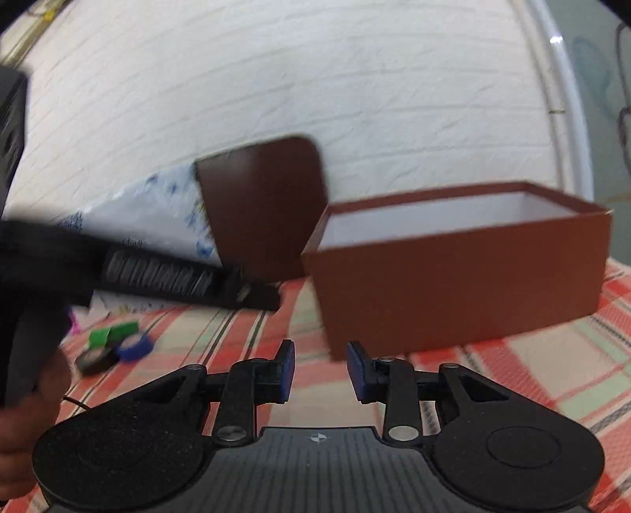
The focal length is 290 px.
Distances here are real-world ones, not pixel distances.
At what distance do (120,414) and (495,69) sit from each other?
652mm

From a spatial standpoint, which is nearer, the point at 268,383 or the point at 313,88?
the point at 268,383

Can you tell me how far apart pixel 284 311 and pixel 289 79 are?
1.230 ft

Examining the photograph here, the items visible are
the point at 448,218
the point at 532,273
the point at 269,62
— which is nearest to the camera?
the point at 532,273

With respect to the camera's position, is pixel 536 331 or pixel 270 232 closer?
pixel 536 331

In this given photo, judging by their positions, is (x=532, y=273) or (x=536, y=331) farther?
(x=536, y=331)

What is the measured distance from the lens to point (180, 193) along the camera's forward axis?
0.448 m

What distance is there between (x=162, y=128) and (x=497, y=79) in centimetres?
63.0

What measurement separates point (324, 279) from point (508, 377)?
0.523 ft

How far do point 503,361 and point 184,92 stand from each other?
1.978 feet

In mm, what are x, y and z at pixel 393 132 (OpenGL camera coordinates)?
(120, 237, -429)

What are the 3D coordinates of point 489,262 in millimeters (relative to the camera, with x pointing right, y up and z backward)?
(121, 11, -185)

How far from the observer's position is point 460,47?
1.196 ft

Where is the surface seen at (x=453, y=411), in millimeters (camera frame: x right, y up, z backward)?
(35, -35, -66)

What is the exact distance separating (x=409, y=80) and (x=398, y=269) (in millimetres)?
395

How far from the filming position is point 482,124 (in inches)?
16.20

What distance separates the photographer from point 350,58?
1.277 ft

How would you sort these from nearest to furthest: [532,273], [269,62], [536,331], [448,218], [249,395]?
[249,395]
[532,273]
[536,331]
[448,218]
[269,62]

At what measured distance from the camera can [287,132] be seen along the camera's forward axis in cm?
43.5

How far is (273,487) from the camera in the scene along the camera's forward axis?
41mm

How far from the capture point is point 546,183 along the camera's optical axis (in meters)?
0.433

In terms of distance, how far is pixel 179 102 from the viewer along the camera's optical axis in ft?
1.369

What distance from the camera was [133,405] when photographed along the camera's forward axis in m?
0.059
